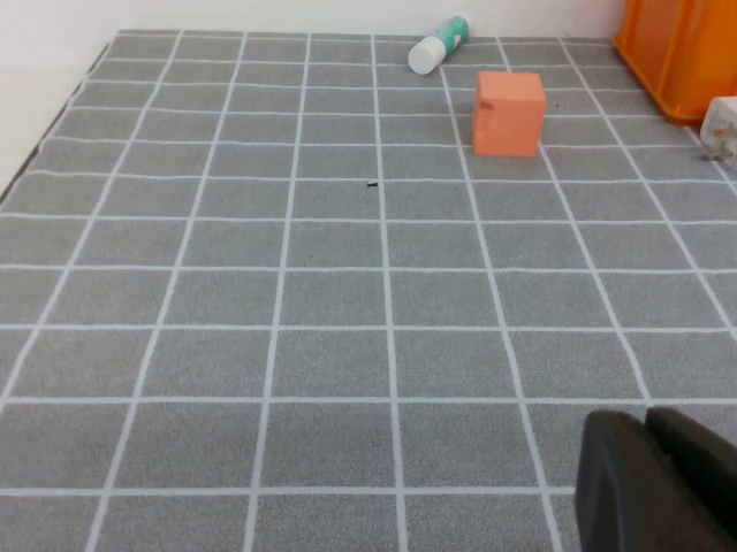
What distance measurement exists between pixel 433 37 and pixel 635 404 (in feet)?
1.15

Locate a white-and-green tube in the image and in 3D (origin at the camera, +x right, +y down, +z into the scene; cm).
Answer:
(438, 44), at (5.6, -18.1, 52.5)

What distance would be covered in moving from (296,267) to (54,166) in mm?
179

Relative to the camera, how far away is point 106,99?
485mm

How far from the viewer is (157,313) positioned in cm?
31.7

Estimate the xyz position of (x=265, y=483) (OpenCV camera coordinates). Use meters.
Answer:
(-0.035, 0.070, 0.247)

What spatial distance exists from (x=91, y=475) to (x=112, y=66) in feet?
1.22

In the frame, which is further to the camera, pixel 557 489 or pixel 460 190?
pixel 460 190

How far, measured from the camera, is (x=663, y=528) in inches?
3.01

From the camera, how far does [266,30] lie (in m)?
0.58

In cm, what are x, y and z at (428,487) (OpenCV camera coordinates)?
(2.3, 7.1, 24.6)

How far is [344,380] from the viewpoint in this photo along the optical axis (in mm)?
285

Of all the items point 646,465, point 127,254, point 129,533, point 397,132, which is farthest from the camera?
point 397,132

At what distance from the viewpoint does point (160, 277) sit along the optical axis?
33.7 centimetres

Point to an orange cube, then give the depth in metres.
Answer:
(507, 112), 0.410 metres

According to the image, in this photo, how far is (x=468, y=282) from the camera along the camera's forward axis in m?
0.34

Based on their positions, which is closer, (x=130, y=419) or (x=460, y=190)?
(x=130, y=419)

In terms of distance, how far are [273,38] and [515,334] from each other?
0.38m

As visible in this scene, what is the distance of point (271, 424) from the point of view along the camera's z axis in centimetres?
26.7
